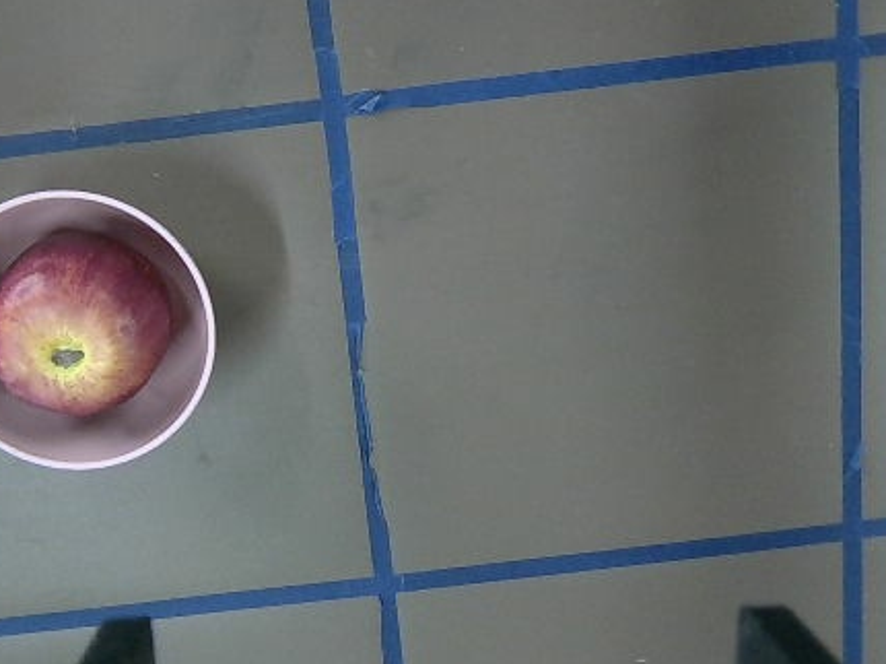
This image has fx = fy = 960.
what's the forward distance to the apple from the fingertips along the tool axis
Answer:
about 22.0 centimetres
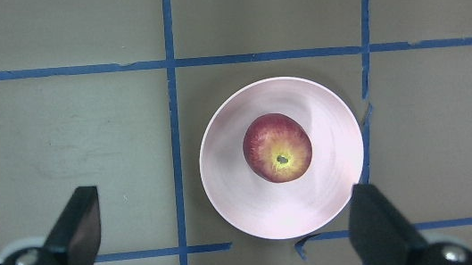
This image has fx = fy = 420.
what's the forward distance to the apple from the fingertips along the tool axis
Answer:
about 27.3 centimetres
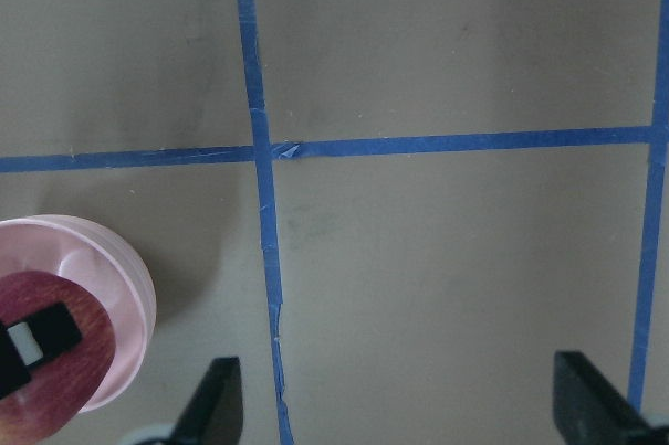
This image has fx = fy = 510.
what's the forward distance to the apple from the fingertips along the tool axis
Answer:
about 5.6 centimetres
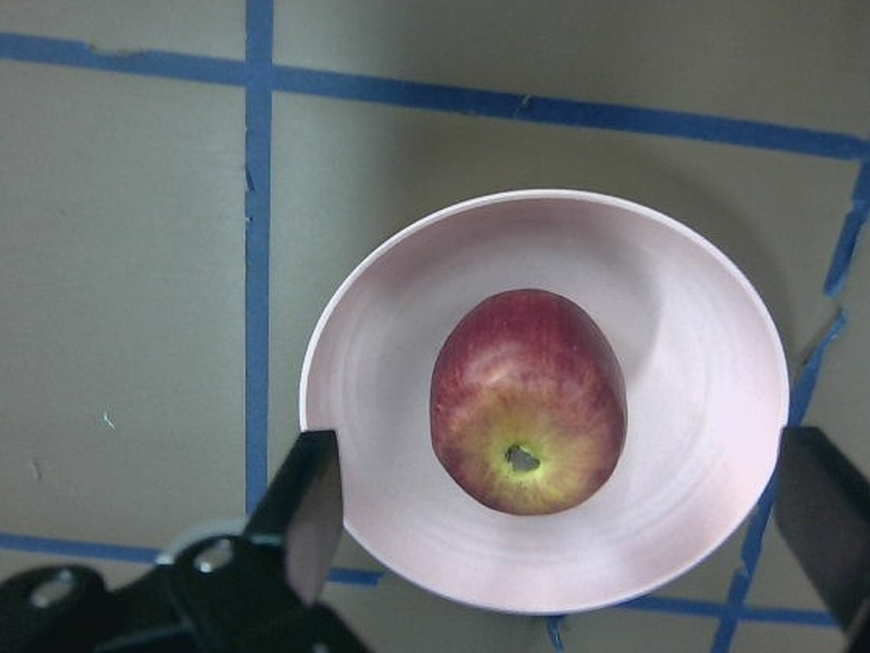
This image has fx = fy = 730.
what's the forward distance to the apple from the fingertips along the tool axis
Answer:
about 7.5 centimetres
